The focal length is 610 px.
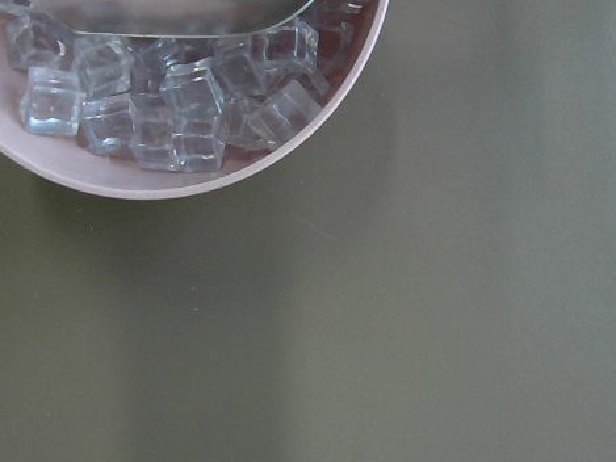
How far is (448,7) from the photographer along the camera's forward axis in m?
0.33

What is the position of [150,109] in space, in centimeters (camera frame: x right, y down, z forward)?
(-7.5, -5.8, 29.3)

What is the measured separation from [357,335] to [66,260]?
0.17 meters

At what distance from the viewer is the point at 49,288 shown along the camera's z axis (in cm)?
35.3

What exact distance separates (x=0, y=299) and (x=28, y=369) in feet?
0.14

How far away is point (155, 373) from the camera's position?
34.8 centimetres

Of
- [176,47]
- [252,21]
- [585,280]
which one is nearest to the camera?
[252,21]

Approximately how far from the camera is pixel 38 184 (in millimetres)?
354

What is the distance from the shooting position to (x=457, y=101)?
0.33m

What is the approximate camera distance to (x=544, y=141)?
1.073ft

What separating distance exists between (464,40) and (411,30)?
0.03 metres

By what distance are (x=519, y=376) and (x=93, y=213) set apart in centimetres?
25.5

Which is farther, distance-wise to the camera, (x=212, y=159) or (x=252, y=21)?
(x=212, y=159)

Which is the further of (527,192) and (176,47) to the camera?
(527,192)

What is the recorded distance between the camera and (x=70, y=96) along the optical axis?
0.942ft

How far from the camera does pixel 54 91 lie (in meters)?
0.28

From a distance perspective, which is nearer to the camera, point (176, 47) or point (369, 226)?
point (176, 47)

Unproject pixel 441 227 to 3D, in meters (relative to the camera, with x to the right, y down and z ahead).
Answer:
(0.074, -0.002, 0.332)

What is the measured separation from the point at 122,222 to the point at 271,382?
123mm

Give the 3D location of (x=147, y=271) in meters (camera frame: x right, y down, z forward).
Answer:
(-0.090, 0.023, 0.348)

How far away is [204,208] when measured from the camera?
34.5 centimetres

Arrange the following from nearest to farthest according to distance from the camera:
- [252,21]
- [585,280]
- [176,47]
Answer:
[252,21]
[176,47]
[585,280]
